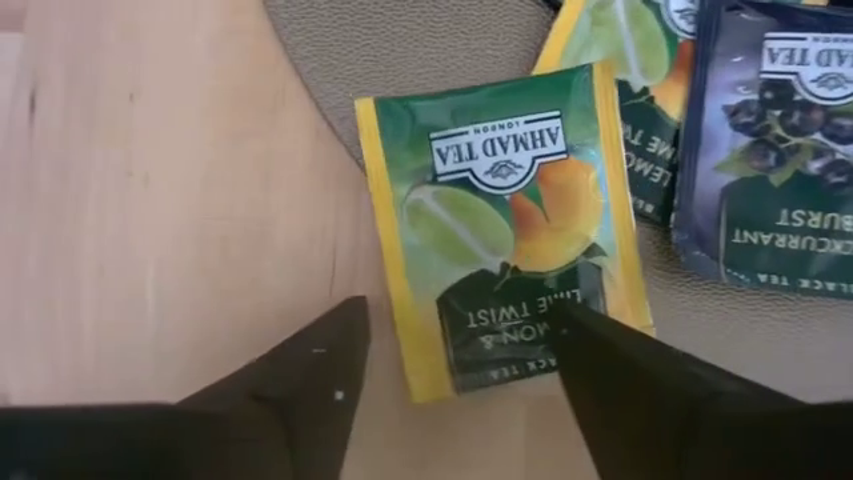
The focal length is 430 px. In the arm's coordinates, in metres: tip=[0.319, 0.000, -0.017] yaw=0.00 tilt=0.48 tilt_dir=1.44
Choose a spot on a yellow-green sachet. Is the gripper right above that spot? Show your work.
Yellow-green sachet: pixel (500, 220)
Spot straight below the gripper: (464, 316)
Error right in the image ≈ 0.006 m
Error up in the image ≈ 0.022 m
Image right, in the arm's axes = (cos(yaw), sin(yaw)) = (cos(0.00), sin(0.00)) = (1.000, 0.000)
Image up, in the arm's axes = (-sin(yaw), cos(yaw)) = (0.000, 1.000)
Move = error right × image right + error up × image up = 0.006 × (1.000, 0.000) + 0.022 × (0.000, 1.000) = (0.006, 0.022) m
Target = tip + move = (0.319, 0.000) + (0.006, 0.022) = (0.325, 0.022) m
Length of the move = √(0.006² + 0.022²) = 0.023 m
Lined up (within 0.02 m)? 0.023 ≥ 0.02, so no
